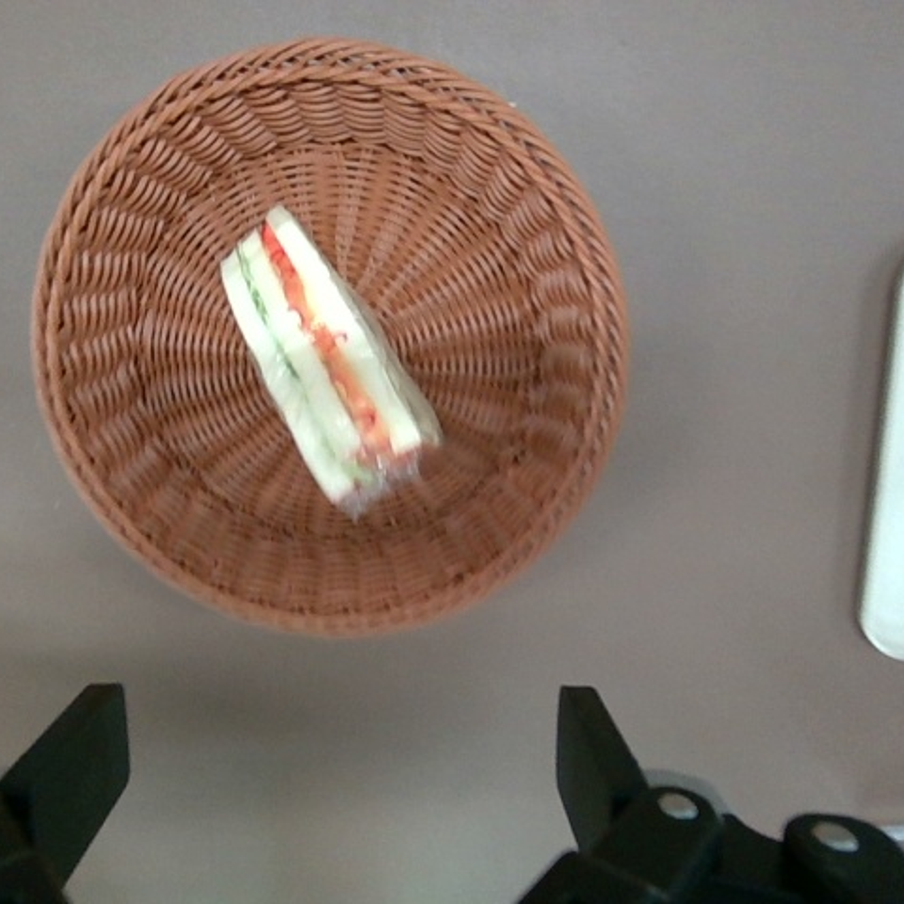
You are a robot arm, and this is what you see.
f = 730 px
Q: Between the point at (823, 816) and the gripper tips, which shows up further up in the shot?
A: the gripper tips
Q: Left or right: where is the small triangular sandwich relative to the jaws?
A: left
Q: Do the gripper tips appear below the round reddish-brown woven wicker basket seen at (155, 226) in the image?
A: yes
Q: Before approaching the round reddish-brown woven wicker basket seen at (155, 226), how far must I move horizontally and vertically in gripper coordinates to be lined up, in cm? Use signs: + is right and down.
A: (-11.4, -13.6)
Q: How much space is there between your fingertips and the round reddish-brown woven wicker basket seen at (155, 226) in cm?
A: 29.6
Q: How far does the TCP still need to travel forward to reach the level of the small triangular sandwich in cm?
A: 16.3
